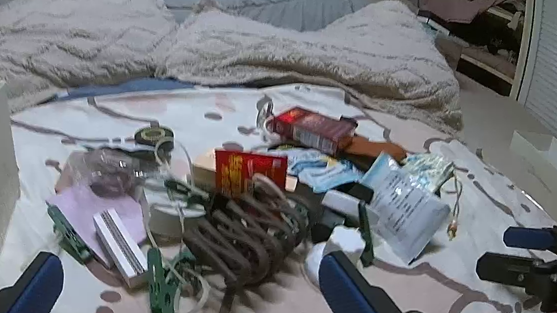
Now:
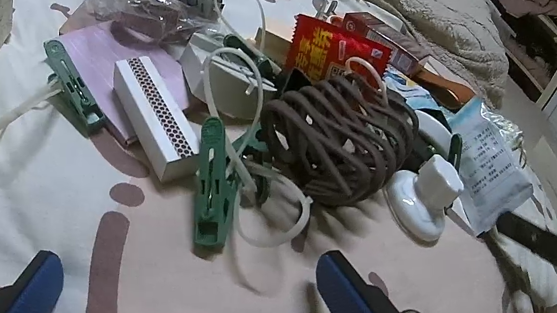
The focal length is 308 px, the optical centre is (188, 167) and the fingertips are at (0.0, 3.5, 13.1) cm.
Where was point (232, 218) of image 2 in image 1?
[174, 304]
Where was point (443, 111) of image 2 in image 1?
[358, 177]
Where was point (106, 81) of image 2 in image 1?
[90, 226]
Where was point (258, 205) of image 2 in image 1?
[194, 294]
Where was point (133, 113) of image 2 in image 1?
[108, 248]
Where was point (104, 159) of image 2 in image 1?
[95, 277]
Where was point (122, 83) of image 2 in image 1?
[99, 230]
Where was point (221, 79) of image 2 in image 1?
[160, 217]
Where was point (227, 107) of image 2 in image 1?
[171, 232]
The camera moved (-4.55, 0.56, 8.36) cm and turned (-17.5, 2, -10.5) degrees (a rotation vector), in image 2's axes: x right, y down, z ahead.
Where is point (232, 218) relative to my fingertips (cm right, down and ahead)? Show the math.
In image 1: (174, 304)
Lens distortion: small
Corrected for the turn = (174, 304) rotated by (17.5, -2, 10.5) degrees = (150, 197)
Shift in x = 150 − 232 = -82 px
Pixels from centre = 150 − 188 = -38 px
Depth = (focal length × move right − pixels from centre × move ahead) / shift = (308 × (-4.55) − (-38) × 8.36) / (-82) = (-1401.4 − (-317.68)) / (-82) = -1083.72 / (-82) = 13.2 cm
Right of the camera = (x − centre x) × depth / focal length = (232 − 188) × 13.2 / 308 = 1.9 cm
Down from the camera = (y − centre y) × depth / focal length = (218 − 167) × 13.2 / 308 = 2.2 cm
From the fingertips = (right, down, depth) − fingertips = (1.9, 2.2, 13.2) − (0.0, 3.5, 13.1) = (1.9, -1.3, 0.1) cm
Between the fingers? maybe
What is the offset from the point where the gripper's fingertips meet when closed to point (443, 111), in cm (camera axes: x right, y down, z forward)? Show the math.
In image 1: (358, 177)
Lens distortion: too large to triangulate
Estimated depth ≈ 19.9 cm
Right of the camera ≈ 22.7 cm
Down from the camera ≈ -5.0 cm
From the fingertips = (right, down, depth) − fingertips = (22.7, -5.0, 19.9) − (0.0, 3.5, 13.1) = (22.7, -8.5, 6.8) cm
Between the fingers? no
